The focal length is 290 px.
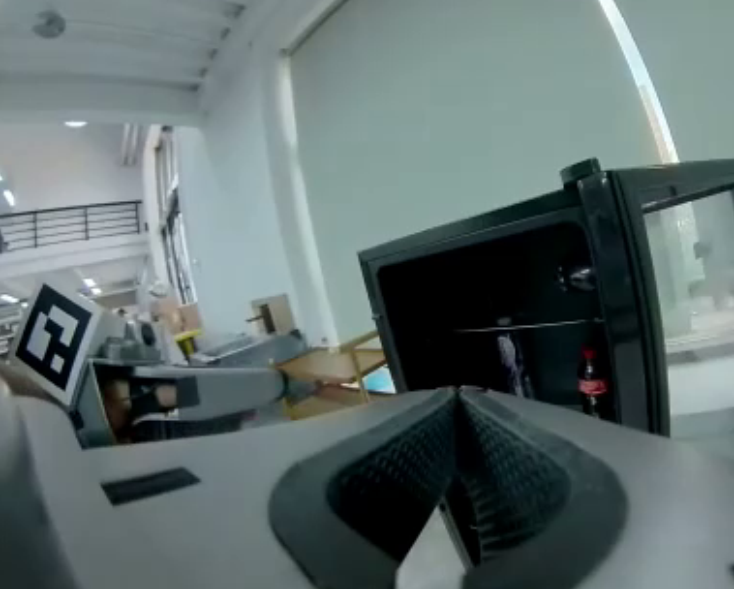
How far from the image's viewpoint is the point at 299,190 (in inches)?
68.89

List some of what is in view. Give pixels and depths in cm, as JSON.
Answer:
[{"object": "bottle", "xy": [591, 372], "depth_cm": 45.4}]

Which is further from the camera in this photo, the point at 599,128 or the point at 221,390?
the point at 599,128

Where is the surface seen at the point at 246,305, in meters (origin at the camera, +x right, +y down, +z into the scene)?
(-0.905, 0.094, 2.288)

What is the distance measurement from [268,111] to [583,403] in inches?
81.86

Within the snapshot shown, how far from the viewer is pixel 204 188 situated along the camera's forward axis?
2594 mm

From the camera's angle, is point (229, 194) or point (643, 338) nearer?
point (643, 338)

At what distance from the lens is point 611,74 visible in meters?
0.548

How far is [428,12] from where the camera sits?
924mm

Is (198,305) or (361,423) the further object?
(198,305)

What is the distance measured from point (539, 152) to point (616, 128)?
0.284 m

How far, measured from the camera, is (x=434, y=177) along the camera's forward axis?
1.130m

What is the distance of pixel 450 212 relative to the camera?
44.36 inches

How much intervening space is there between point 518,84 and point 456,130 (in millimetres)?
308

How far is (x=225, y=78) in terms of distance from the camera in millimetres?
2000

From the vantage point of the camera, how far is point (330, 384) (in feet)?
5.615

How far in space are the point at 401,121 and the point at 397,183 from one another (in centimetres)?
28.6

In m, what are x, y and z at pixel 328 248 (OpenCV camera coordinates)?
(-0.226, -0.255, 1.716)
